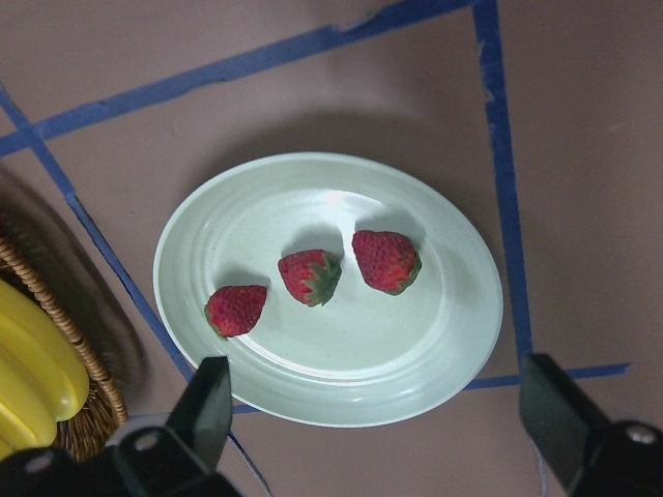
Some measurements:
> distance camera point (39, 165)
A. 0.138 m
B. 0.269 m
B. 0.269 m
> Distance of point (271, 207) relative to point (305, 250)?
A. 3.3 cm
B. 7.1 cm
A. 3.3 cm
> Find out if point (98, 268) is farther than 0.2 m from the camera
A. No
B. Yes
B. Yes
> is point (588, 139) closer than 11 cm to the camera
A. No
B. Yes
A. No
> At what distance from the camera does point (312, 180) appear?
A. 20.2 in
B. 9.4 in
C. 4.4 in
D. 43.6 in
B. 9.4 in
